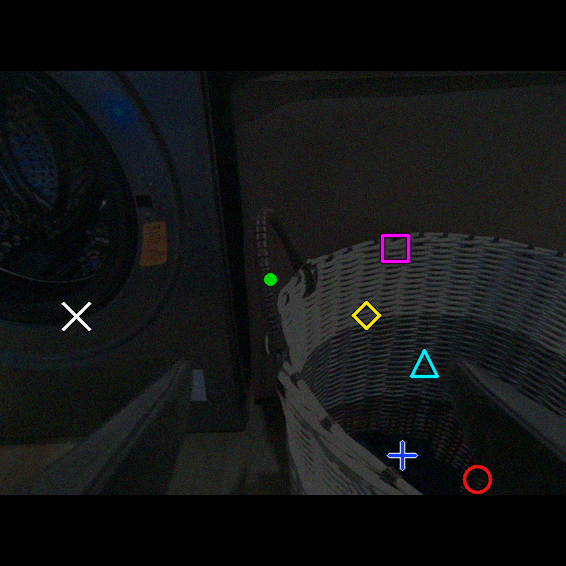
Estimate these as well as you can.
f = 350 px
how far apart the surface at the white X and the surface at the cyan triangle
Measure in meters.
0.505
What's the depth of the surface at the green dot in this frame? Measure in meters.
0.220
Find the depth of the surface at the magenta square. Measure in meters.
0.422
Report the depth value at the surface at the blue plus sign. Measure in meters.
0.532
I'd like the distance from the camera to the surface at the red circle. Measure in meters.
0.083
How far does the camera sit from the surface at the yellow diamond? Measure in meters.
0.448
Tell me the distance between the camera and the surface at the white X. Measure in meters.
0.504
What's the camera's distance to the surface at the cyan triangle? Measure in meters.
0.501
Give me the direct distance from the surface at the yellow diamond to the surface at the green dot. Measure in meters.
0.258
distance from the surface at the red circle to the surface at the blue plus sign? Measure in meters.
0.514
